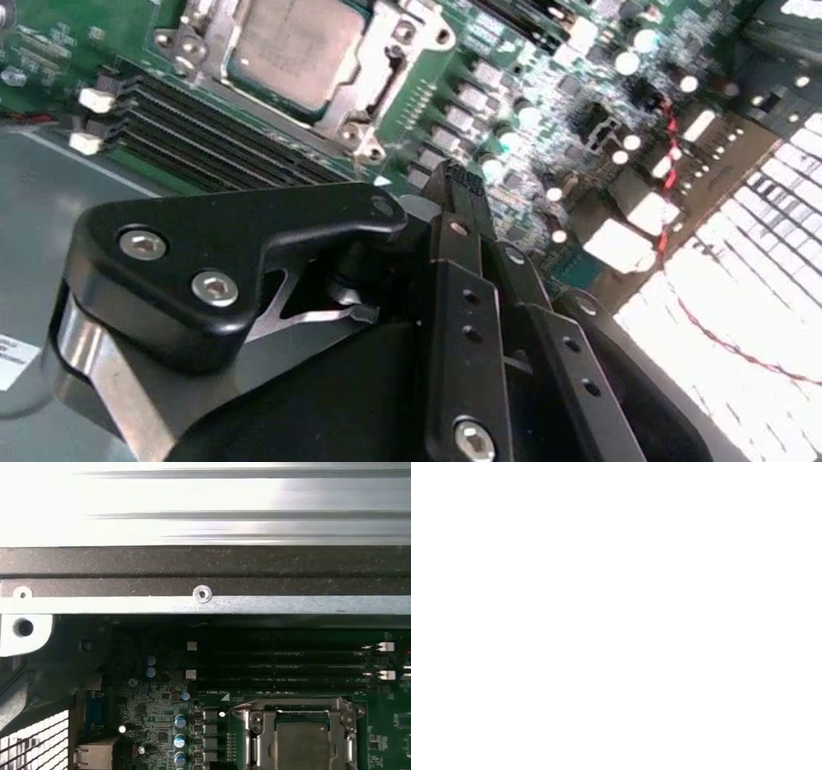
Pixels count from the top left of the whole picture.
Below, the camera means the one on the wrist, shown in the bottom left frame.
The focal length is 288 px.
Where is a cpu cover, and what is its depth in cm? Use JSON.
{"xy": [301, 707], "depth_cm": 21.8}
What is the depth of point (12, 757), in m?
0.128
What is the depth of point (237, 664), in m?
0.222
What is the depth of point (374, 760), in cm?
21.7
